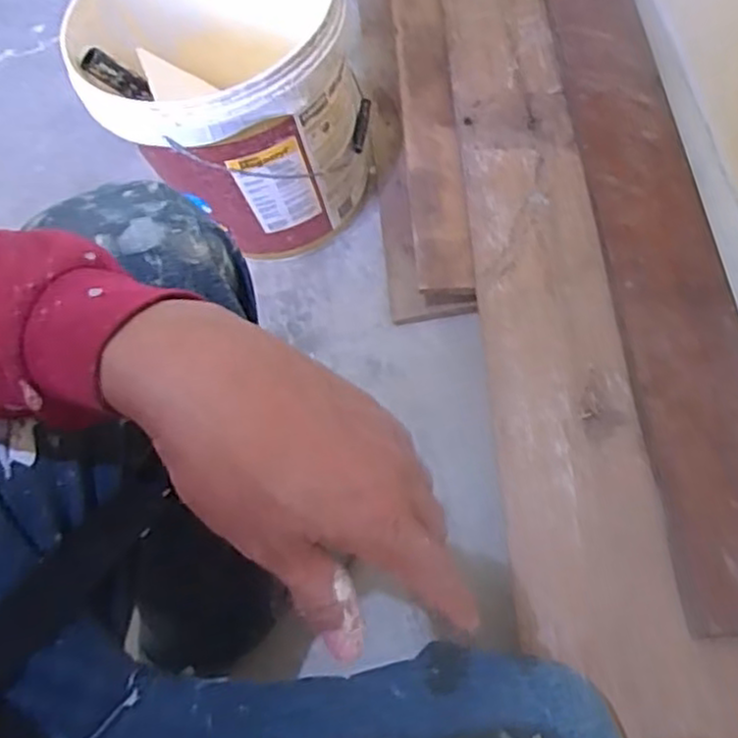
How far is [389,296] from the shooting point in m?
0.923

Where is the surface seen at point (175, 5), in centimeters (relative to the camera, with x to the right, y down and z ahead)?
(-24.0, -45.3, 89.0)

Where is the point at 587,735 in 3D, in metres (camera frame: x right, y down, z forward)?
(0.145, 0.239, 0.497)

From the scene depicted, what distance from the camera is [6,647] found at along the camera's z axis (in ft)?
1.428

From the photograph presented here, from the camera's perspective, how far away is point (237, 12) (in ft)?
2.897

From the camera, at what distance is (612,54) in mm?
963

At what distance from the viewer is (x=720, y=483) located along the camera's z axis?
0.700 metres

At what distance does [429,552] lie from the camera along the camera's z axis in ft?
1.038

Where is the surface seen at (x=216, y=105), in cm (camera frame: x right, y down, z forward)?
(-14.5, -25.5, 69.5)

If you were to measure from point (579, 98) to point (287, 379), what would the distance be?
31.91 inches

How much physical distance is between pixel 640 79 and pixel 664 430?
0.513 m

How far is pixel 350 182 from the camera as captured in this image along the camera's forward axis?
918 mm

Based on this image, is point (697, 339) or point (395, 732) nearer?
point (395, 732)

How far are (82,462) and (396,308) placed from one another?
0.538 metres

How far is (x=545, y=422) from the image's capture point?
29.64 inches

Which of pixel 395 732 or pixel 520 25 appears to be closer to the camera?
pixel 395 732

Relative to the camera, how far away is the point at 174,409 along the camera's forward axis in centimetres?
27.6

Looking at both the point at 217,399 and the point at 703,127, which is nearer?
the point at 217,399

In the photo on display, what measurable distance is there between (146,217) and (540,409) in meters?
0.480

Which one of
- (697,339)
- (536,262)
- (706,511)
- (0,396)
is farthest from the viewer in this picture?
(536,262)

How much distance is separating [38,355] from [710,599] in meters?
0.607

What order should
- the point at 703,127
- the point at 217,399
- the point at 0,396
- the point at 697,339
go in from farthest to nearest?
the point at 703,127, the point at 697,339, the point at 0,396, the point at 217,399

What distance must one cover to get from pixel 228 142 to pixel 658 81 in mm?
603
